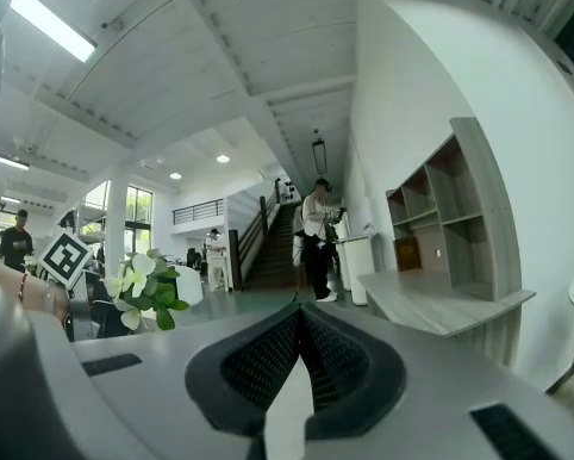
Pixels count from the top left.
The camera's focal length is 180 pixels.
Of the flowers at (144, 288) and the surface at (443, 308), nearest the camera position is the flowers at (144, 288).
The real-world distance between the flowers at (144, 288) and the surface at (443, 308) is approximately 0.73 metres.
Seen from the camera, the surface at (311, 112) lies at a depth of 2.28 metres.
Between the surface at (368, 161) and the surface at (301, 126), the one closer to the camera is the surface at (368, 161).
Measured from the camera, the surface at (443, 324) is 0.35 metres away.
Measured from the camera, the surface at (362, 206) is 2.75 metres away.
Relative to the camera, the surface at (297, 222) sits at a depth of 2.49 metres.
